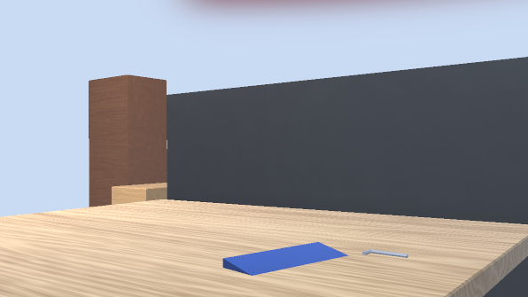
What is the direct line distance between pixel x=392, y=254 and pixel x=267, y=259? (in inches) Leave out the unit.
6.3

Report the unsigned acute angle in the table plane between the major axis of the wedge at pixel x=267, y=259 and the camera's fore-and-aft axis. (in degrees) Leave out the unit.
49

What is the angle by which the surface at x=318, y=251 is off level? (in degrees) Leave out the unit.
12

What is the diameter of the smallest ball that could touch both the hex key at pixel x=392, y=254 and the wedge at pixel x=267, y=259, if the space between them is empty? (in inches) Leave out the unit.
0.7

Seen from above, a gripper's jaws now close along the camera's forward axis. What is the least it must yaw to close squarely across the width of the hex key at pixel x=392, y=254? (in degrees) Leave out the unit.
40

